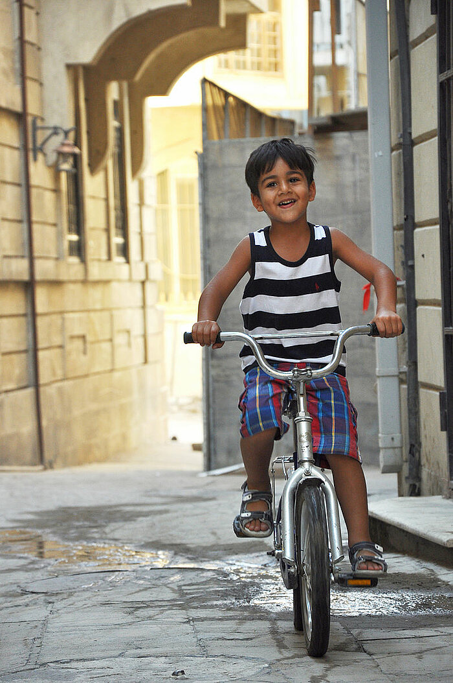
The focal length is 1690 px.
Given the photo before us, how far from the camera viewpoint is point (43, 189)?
2145cm

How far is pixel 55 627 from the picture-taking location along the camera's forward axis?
623cm

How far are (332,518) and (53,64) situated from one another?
17.3 metres

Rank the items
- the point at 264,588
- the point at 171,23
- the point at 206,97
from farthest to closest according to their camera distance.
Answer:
1. the point at 171,23
2. the point at 206,97
3. the point at 264,588

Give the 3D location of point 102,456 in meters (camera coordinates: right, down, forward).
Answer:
(-1.79, 1.66, 24.51)

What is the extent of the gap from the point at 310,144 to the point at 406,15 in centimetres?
667

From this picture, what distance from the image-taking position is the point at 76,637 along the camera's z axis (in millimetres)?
5950

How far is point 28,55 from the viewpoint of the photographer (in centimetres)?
2107

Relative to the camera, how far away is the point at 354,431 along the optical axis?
18.7 ft

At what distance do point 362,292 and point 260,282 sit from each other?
1040 centimetres

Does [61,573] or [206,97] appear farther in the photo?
[206,97]

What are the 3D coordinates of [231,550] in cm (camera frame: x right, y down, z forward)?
(3, 109, 886)

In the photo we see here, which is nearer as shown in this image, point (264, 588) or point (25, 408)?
point (264, 588)

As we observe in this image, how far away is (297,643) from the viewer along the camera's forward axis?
5674 mm

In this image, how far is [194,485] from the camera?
1516cm

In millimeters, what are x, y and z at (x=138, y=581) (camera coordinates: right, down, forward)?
(-395, 1072, 7567)

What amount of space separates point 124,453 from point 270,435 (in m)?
20.4

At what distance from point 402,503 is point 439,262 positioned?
1315 mm

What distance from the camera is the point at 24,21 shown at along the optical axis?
20834 millimetres

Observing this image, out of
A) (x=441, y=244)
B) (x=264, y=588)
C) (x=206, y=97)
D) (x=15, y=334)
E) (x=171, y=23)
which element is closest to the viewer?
(x=264, y=588)

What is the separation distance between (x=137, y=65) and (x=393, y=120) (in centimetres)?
1464

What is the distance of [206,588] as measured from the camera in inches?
285

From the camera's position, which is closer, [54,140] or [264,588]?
[264,588]
